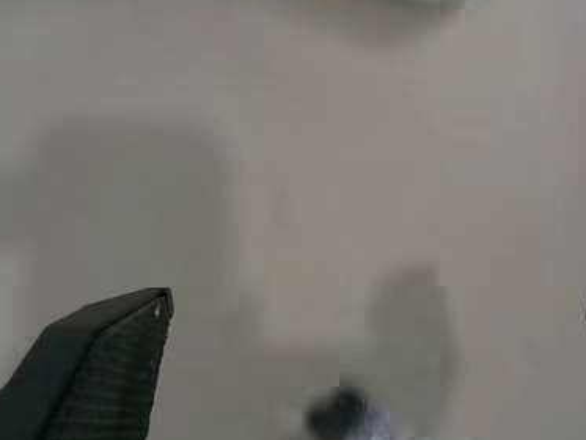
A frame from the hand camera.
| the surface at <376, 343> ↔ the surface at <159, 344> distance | 6.4 cm |
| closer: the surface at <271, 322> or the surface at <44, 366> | The surface at <44, 366> |
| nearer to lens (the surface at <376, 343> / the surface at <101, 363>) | The surface at <101, 363> |
